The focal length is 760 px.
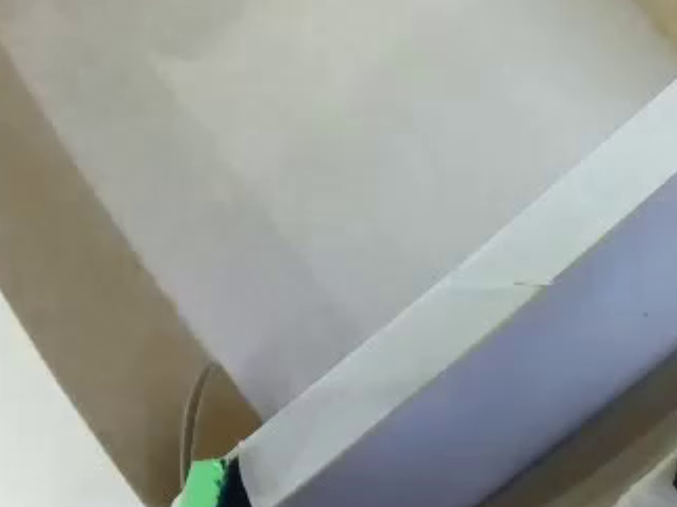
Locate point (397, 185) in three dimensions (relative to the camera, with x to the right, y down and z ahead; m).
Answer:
(0.019, -0.022, 0.242)

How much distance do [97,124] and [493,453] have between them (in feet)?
0.591

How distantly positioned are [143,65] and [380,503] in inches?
6.83

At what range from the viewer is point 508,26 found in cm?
23.7

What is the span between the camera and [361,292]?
0.243m

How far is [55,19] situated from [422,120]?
0.494ft

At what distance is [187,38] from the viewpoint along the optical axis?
0.262 m

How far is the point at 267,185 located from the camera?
252 millimetres

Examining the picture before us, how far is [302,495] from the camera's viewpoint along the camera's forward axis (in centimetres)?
24.7

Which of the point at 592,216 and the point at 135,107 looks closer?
the point at 592,216

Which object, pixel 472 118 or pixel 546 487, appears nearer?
pixel 546 487

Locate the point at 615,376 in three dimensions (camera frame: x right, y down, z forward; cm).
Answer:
(8.6, 3.9, 22.6)

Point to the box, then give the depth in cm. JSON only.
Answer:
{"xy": [17, 195], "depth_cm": 21.6}

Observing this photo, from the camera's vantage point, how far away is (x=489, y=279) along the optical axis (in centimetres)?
14.9

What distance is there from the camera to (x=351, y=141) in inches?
9.70

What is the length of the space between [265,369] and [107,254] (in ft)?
0.211

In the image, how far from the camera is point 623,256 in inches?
8.92

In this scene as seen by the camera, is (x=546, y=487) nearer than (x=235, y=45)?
Yes
